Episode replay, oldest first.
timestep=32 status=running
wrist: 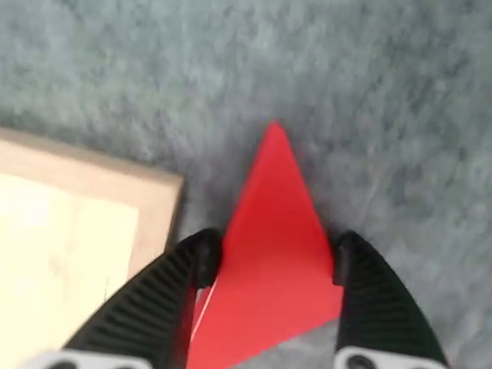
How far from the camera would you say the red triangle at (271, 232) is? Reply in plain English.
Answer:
The depth is 11 centimetres.
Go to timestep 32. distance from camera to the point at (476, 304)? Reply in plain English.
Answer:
13 centimetres from the camera.
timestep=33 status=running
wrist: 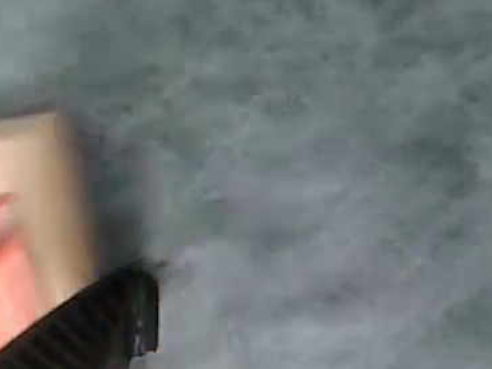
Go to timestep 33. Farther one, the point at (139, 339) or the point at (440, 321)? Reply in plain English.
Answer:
I think the point at (440, 321).
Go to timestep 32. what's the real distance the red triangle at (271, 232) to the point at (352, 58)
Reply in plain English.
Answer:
Close to 5 centimetres.
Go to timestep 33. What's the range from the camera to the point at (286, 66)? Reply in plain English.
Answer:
I'd estimate 11 centimetres.
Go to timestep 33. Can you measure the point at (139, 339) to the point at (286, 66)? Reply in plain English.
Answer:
Best guess: 6 centimetres.
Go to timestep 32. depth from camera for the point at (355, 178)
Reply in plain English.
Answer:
Looks like 11 centimetres.
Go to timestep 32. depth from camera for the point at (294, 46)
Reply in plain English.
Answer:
It's 10 centimetres away.
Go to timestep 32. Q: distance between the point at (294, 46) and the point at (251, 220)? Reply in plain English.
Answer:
Just about 5 centimetres.
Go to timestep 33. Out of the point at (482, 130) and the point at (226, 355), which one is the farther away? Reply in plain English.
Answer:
Looks like the point at (226, 355).
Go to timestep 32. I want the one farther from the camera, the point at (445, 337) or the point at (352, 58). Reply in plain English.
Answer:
The point at (445, 337) is more distant.
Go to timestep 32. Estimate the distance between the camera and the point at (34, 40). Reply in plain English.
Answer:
10 centimetres, roughly.
